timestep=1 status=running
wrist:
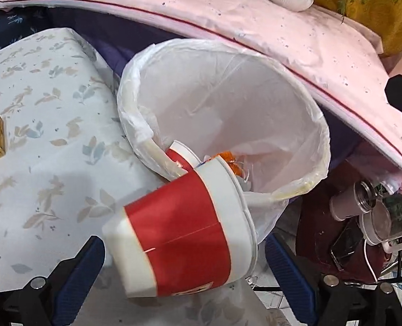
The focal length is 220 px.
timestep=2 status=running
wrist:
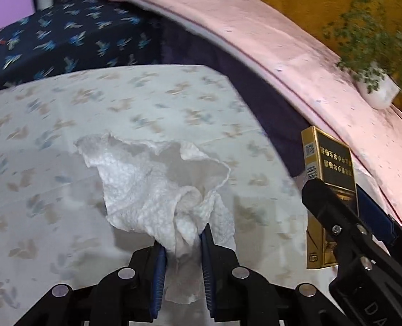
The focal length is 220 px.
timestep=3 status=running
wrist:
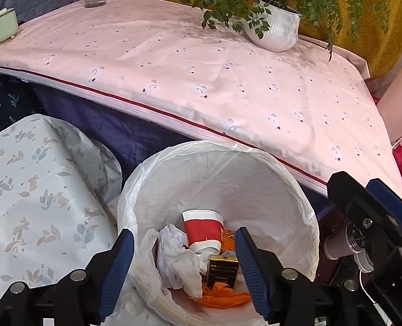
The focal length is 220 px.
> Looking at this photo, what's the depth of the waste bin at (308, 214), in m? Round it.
0.27
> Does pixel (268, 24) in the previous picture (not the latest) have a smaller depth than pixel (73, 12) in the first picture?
No.
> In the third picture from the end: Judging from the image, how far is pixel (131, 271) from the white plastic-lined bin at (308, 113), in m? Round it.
0.28
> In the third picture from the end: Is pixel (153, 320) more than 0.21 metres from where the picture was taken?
No.
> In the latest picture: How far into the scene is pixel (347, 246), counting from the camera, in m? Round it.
0.46
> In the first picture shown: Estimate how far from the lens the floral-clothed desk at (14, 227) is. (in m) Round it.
0.13
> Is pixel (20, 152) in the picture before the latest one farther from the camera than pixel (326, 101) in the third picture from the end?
No.
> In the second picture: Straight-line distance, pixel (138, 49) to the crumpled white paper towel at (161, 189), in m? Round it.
0.68
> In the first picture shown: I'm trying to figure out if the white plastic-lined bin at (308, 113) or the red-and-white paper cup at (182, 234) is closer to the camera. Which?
red-and-white paper cup
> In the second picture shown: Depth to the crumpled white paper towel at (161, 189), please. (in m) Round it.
0.10
